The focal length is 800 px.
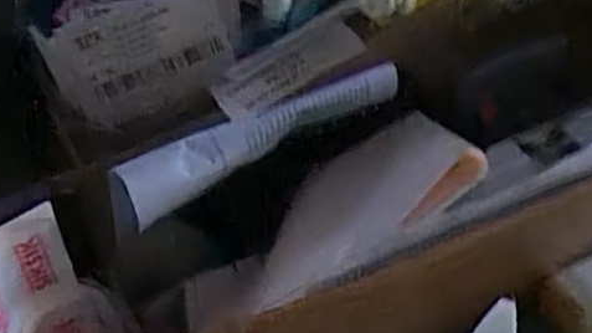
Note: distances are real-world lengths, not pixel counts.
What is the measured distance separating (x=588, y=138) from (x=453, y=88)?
0.461ft

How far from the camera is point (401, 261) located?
479 mm

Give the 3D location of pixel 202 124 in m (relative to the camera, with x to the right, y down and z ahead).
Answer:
(-0.064, -0.029, 0.543)

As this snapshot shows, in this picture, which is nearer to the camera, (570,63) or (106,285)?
(106,285)

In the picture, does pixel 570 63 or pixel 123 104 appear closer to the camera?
pixel 123 104

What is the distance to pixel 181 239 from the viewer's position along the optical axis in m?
0.58

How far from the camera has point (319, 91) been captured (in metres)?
0.55

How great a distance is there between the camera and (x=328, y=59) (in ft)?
1.69

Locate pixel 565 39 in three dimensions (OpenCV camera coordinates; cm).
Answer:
(21.2, -10.1, 64.0)

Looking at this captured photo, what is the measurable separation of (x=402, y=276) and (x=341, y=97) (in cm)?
14.0

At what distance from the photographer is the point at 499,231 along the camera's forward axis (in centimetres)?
50.1

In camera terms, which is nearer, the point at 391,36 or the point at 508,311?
the point at 508,311

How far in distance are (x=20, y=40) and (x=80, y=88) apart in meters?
0.06

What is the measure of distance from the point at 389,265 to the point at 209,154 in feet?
0.44

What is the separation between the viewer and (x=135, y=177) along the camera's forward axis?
503mm

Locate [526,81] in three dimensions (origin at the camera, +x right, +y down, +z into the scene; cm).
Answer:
(18.4, -6.9, 64.9)

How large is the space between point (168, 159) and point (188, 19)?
0.09 metres

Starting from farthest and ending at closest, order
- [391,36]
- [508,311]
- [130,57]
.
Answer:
[391,36], [130,57], [508,311]

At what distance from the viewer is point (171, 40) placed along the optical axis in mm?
508

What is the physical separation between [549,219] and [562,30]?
0.19 metres

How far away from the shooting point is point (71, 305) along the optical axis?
539 mm

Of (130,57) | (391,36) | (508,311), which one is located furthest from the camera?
(391,36)

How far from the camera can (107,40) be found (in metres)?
0.50
